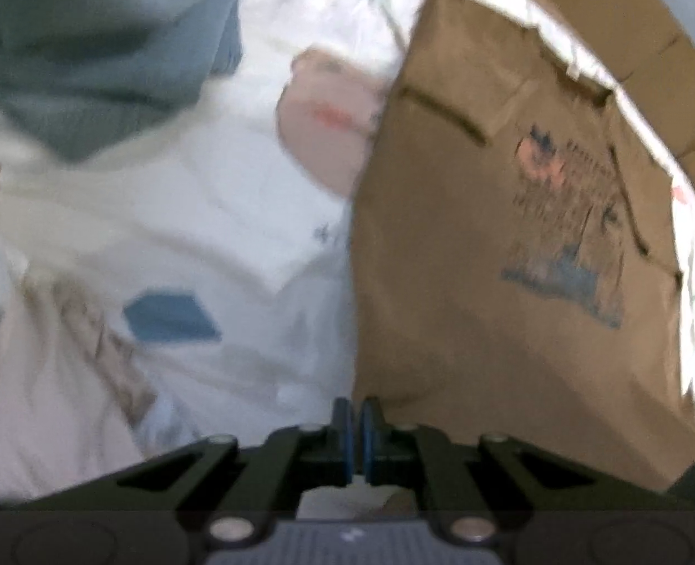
<question>does the spot at (543, 135) sit closer to the lens than the crumpled grey-blue cloth at (79, 41) does
(yes/no)</question>
<answer>no</answer>
<question>Please report the distance between the lens and the spot at (345, 57). Use a full sentence.</question>
<answer>The z-distance from the camera to the spot at (345, 57) is 378 mm.</answer>
<question>Which one is farther, camera-wise: the spot at (246, 57) or the spot at (597, 33)? Use a full sentence.</question>
<answer>Ranking the spot at (246, 57) and the spot at (597, 33) by depth, the farther comes out as the spot at (597, 33).</answer>
<question>In this image, which is closer: the spot at (259, 519) or the spot at (644, 427)? Use a full sentence.</question>
<answer>Between the spot at (259, 519) and the spot at (644, 427), the one closer to the camera is the spot at (259, 519).</answer>
<question>Camera-to-spot at (568, 390) range? Use a full sentence.</question>
<answer>The spot at (568, 390) is at a depth of 370 mm.</answer>
<question>In the actual world, the crumpled grey-blue cloth at (79, 41) is how far from the spot at (345, 57)? Use a full sentence.</question>
<answer>distance from the crumpled grey-blue cloth at (79, 41) to the spot at (345, 57) is roughly 265 mm</answer>
